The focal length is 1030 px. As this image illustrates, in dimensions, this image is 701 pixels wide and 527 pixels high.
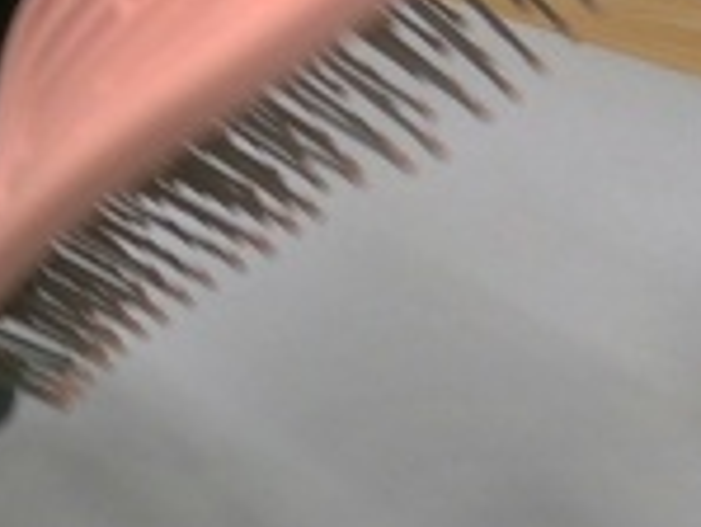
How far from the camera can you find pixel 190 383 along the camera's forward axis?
342 mm

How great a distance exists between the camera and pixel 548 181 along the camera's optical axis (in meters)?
0.399

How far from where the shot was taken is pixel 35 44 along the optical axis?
6.33 inches

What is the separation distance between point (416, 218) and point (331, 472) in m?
0.122

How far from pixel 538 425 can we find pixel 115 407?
0.138 m

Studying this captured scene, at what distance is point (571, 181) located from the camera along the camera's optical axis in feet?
1.303

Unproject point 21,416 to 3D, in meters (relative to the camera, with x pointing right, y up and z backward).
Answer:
(-0.114, -0.053, -0.341)

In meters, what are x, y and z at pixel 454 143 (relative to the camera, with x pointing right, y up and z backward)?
(0.041, 0.049, -0.428)

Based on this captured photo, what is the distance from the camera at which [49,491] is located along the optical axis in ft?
1.030

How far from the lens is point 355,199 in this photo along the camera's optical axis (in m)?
0.410

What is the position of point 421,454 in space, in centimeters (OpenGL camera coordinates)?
(2.0, -5.7, -30.6)

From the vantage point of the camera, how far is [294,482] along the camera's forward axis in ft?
0.997

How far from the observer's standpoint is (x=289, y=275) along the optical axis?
0.380 metres

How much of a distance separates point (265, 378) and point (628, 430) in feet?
0.375

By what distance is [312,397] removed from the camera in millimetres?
329
